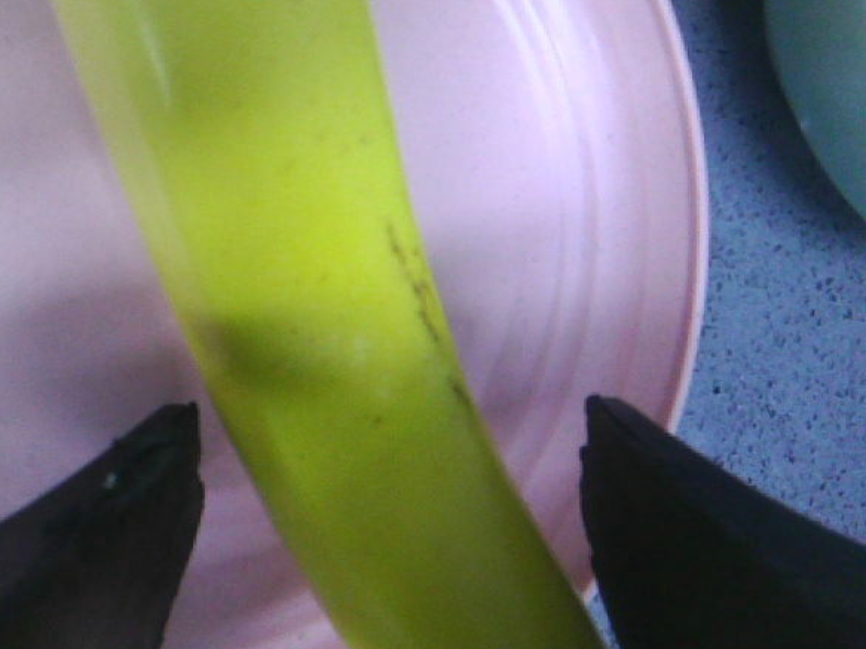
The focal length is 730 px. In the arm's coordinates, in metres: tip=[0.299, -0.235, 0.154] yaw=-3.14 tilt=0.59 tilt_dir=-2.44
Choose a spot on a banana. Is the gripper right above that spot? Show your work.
Banana: at (230, 66)
Where the gripper would land: (389, 488)
Offset right in the image ≈ -0.032 m
Offset up in the image ≈ 0.058 m
Image right, in the arm's axes = (cos(yaw), sin(yaw)) = (cos(-3.14), sin(-3.14)) = (-1.000, -0.002)
Image up, in the arm's axes = (-sin(yaw), cos(yaw)) = (0.002, -1.000)
Move = offset right × image right + offset up × image up = -0.032 × (-1.000, -0.002) + 0.058 × (0.002, -1.000) = (0.032, -0.058) m
New position = tip + move = (0.299, -0.235) + (0.032, -0.058) = (0.331, -0.293) m
Distance to move = √(0.032² + (-0.058)²) = 0.066 m
Lined up (within 0.02 m)? 0.066 ≥ 0.02, so no
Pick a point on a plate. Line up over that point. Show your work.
Plate: at (541, 79)
Where the gripper would land: (389, 488)
Offset right in the image ≈ 0.046 m
Offset up in the image ≈ 0.078 m
Image right, in the arm's axes = (cos(yaw), sin(yaw)) = (cos(-3.14), sin(-3.14)) = (-1.000, -0.002)
Image up, in the arm's axes = (-sin(yaw), cos(yaw)) = (0.002, -1.000)
Move = offset right × image right + offset up × image up = 0.046 × (-1.000, -0.002) + 0.078 × (0.002, -1.000) = (-0.046, -0.078) m
New position = tip + move = (0.299, -0.235) + (-0.046, -0.078) = (0.253, -0.313) m
Distance to move = √((-0.046)² + (-0.078)²) = 0.091 m
Lined up before the move (within 0.02 m)? 0.091 ≥ 0.02, so no
